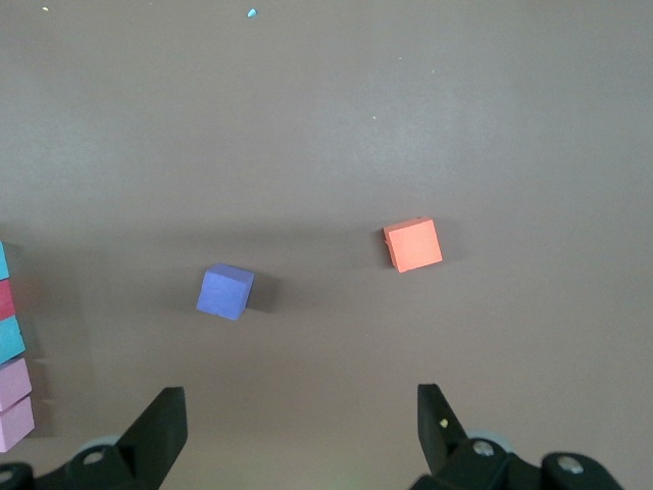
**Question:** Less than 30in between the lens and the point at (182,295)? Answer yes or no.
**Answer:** Yes

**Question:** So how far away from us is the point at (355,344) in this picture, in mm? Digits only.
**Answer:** 622

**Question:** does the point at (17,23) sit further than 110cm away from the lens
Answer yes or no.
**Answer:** No

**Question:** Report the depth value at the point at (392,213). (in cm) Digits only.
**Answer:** 58.6

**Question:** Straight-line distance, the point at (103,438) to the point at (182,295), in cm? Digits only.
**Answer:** 29.5

